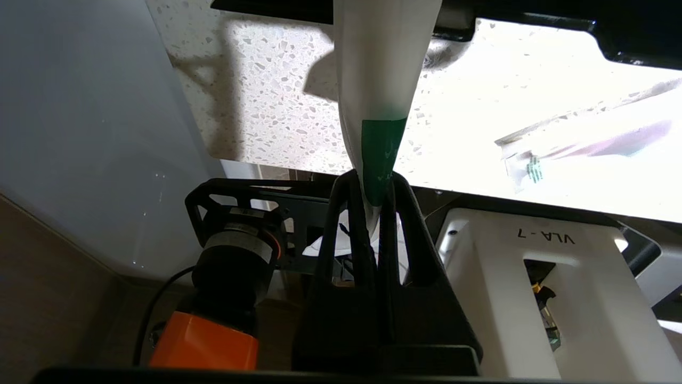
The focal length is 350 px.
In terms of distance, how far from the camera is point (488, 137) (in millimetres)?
220

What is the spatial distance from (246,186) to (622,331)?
0.388m

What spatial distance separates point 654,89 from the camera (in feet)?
0.589

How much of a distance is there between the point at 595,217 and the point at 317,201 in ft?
1.070

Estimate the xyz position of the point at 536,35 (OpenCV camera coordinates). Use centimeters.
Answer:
(9.4, -7.7, 16.5)

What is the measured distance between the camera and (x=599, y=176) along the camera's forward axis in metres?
0.232

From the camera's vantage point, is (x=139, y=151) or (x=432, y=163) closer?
(x=432, y=163)

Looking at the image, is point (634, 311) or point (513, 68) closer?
point (513, 68)

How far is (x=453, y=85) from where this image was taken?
19.3 cm

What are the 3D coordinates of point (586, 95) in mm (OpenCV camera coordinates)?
(134, -54, 186)

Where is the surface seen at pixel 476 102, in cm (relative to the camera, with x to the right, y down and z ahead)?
(7.9, -5.4, 20.0)

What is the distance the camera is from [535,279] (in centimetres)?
46.0

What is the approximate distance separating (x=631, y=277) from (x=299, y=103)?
0.369 m

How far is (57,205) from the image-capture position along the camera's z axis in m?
1.027

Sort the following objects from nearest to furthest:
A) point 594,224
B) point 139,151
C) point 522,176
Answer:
1. point 522,176
2. point 594,224
3. point 139,151

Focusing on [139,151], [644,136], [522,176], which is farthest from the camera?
[139,151]

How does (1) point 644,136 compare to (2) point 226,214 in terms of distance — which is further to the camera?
(2) point 226,214

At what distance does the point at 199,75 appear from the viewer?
208 mm

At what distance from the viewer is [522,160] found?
0.755ft

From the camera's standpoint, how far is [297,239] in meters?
0.437

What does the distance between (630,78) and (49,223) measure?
133.5cm

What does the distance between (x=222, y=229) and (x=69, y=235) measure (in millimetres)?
1033

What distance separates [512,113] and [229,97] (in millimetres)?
174
